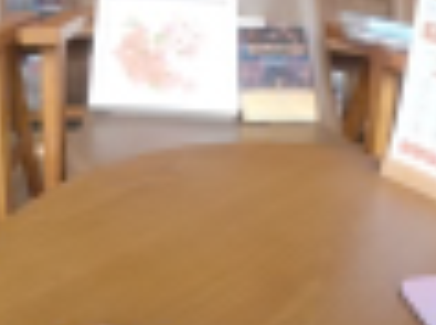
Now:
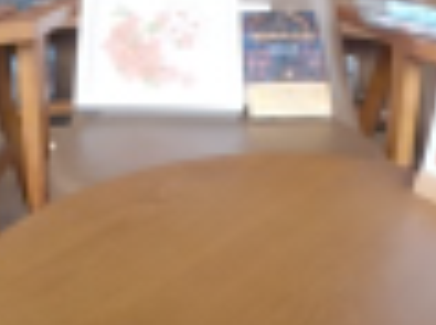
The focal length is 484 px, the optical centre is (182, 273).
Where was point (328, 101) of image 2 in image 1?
[313, 108]
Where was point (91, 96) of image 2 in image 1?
[102, 97]
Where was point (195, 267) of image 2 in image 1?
[205, 217]
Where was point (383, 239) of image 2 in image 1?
[352, 205]
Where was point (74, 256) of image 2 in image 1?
[109, 208]
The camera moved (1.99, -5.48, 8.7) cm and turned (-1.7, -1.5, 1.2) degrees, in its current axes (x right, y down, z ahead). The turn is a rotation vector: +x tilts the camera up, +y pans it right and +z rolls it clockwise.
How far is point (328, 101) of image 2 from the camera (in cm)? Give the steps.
Match in image 1: (313, 108)
Lens distortion: too large to triangulate
Depth ≈ 78.3 cm
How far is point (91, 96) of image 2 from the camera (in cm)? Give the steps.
Match in image 1: (102, 97)
Lens distortion: too large to triangulate
Depth ≈ 77.4 cm
